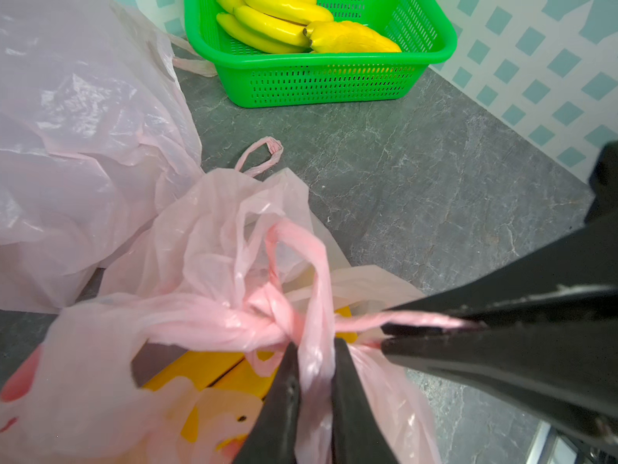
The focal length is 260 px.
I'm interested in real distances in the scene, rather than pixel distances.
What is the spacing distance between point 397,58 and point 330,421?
394 mm

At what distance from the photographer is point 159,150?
0.215 metres

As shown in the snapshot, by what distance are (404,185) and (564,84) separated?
0.325 m

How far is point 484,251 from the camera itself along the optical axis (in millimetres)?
343

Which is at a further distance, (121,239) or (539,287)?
(121,239)

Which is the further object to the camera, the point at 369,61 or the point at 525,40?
the point at 525,40

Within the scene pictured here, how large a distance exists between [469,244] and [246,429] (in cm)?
33.1

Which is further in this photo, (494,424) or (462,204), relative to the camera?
(462,204)

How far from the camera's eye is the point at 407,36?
455 mm

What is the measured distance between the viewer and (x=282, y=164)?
1.195 ft

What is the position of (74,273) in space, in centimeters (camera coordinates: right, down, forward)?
(-18.9, 3.1, 21.4)

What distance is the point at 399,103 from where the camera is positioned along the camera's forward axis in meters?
0.445

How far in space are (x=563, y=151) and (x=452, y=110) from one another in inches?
8.61

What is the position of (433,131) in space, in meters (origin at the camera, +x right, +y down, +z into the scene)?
(0.211, -0.159, 0.427)

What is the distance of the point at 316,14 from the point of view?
393 mm

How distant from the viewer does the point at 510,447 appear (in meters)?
0.257

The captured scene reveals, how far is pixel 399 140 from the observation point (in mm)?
409

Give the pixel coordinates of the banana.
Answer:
(197, 367)
